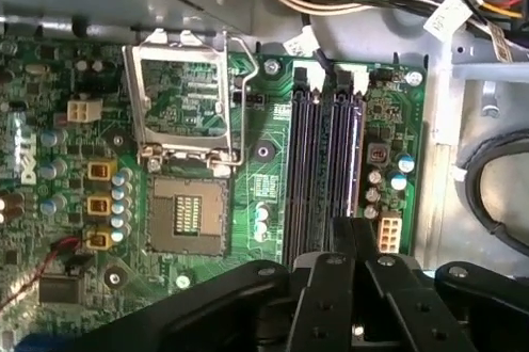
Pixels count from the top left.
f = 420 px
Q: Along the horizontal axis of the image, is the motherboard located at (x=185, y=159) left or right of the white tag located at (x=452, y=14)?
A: left
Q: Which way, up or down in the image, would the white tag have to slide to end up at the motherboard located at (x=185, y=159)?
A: down
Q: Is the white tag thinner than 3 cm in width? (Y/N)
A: Y.
